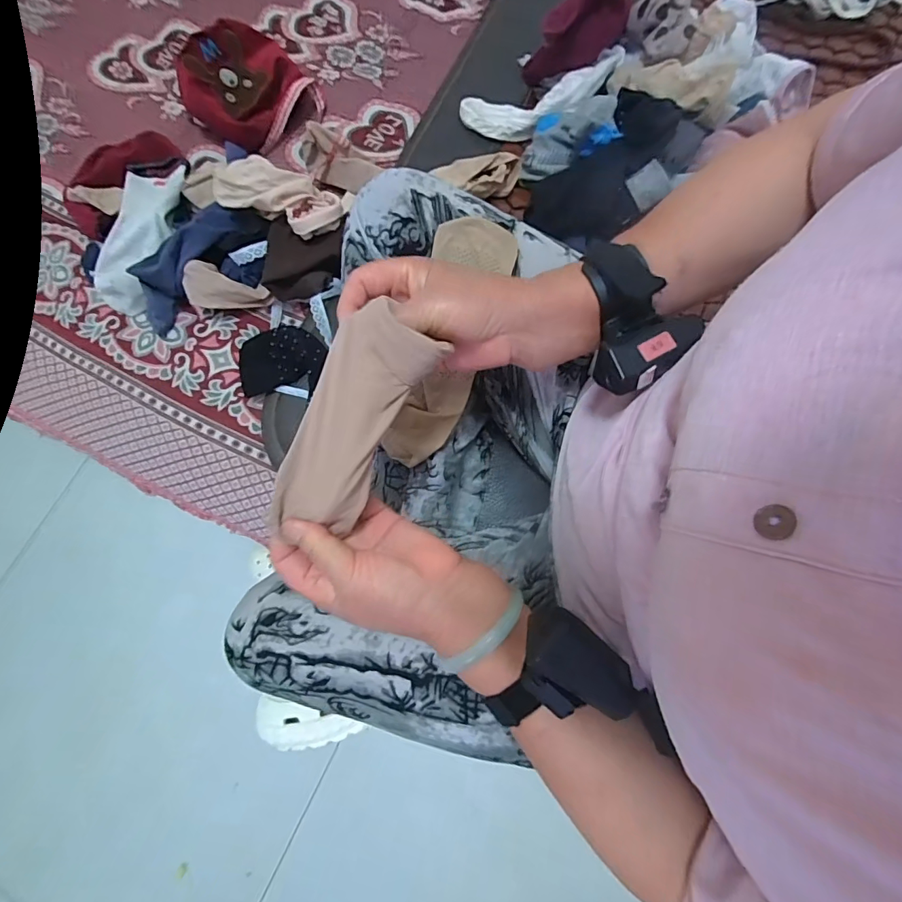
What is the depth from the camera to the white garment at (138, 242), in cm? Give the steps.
Edge pixels: (182, 165), (132, 317)
Real size parallel to the image plane ≈ 19.1 cm
Size in pixels = sqrt((182 - 132)^2 + (317 - 165)^2) = 160 px
Focal length ≈ 460 px
Depth = focal length * real size / size in pixels = 460 * 19.1 / 160 = 54.9 cm
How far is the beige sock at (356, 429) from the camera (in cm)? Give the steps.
Edge pixels: (393, 302), (271, 531)
Real size parallel to the image plane ≈ 17.0 cm
Size in pixels = sqrt((393 - 271)^2 + (531 - 302)^2) = 259 px
Depth = focal length * real size / size in pixels = 460 * 17.0 / 259 = 30.2 cm
